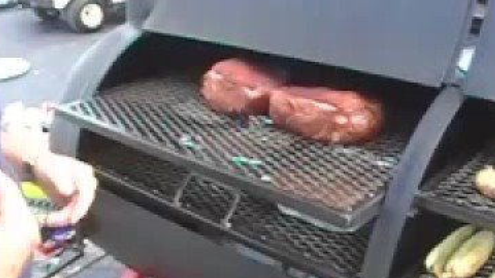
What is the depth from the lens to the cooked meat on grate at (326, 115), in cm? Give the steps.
Edge pixels: (268, 106), (384, 122)
Real size parallel to the image plane: about 19.6 cm
Size in pixels = sqrt((384 - 268)^2 + (122 - 106)^2) = 117 px
Focal length: about 710 px
Depth = focal length * real size / size in pixels = 710 * 19.6 / 117 = 118.9 cm
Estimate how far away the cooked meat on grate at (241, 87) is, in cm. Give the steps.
Edge pixels: (200, 83), (283, 83)
Real size parallel to the image plane: about 15.6 cm
Size in pixels = 283 - 200 = 83 px
Depth = focal length * real size / size in pixels = 710 * 15.6 / 83 = 133.4 cm
